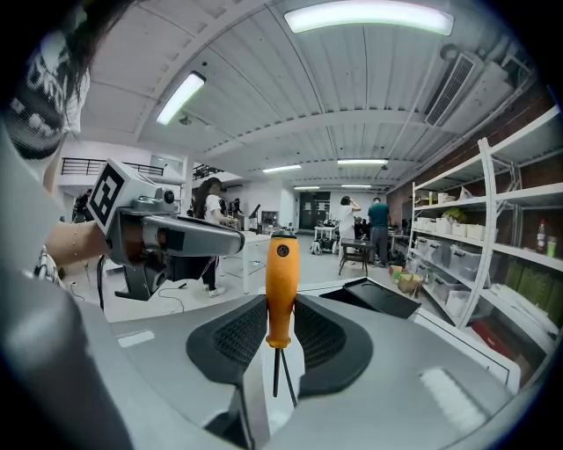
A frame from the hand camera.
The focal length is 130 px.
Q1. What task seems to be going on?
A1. Holding or moving a screwdriver

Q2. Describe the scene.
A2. A gripper with dark fingers holds an orange-handled screwdriver above a grey surface. Behind it is a large, bright workshop-like room with several people, another robotic arm or gripper on the left, and white shelves of bins and other items on the right. Long lights hang from the white ceiling.

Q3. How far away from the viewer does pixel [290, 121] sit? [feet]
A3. 6.9 ft.

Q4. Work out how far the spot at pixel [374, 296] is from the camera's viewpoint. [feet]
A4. 1.2 ft.

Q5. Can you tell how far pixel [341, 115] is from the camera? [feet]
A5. 5.6 ft.

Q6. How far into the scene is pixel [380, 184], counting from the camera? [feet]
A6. 15.1 ft.

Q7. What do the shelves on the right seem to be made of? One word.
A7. Metal

